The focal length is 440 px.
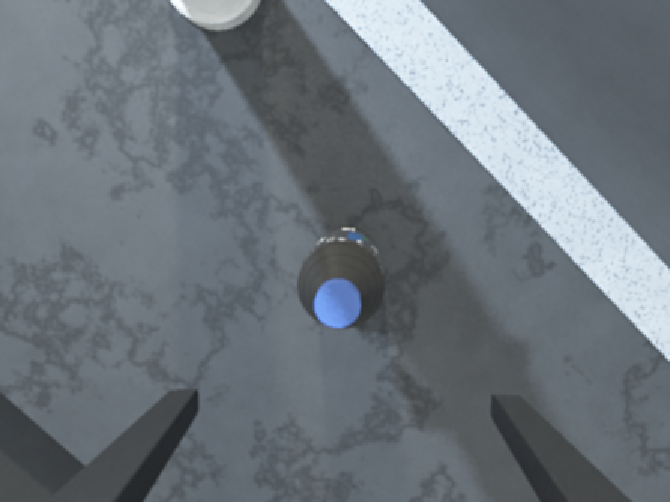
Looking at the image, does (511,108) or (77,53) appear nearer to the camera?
(77,53)

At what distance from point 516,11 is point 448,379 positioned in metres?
0.77

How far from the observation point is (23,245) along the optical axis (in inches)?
18.19

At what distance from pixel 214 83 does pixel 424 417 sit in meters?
0.40

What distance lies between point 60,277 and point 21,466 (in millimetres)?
308

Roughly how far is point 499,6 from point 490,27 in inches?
3.91

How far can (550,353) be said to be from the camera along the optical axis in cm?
44.8

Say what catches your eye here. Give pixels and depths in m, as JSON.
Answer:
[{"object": "bottle", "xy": [341, 269], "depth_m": 0.308}]

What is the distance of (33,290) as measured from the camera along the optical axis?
1.542ft

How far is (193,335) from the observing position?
468mm

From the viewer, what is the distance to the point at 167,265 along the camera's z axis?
0.46 meters

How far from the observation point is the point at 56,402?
19.32 inches

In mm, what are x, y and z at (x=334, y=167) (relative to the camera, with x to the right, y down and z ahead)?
(0, -81, 429)

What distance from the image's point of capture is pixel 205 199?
44.2 cm

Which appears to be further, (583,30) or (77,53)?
(583,30)

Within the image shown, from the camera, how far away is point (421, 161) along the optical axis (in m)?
0.42

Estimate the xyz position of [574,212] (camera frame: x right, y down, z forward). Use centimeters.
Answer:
(69.1, -11.0, 125.5)
